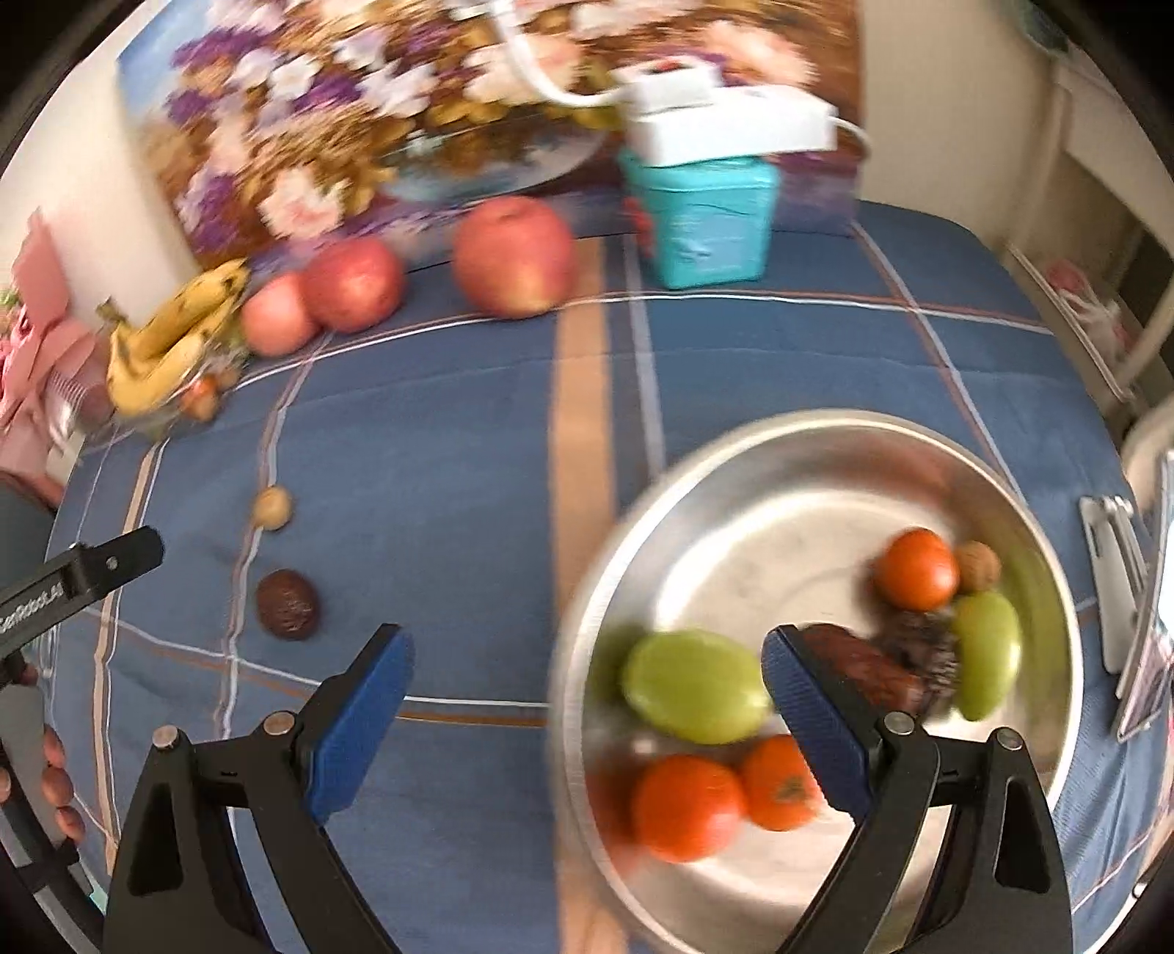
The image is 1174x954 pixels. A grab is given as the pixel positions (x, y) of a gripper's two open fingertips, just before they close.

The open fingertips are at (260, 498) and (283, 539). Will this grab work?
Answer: Yes

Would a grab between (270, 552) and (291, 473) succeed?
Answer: Yes

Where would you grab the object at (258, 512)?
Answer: [[258, 546], [295, 477]]

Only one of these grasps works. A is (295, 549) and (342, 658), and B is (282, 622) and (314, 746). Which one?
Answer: A

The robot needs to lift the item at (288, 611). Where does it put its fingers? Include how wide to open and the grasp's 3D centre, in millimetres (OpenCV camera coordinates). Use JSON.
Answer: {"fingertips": [[291, 558], [313, 675]], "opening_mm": 65, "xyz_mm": [-141, 54, 185]}

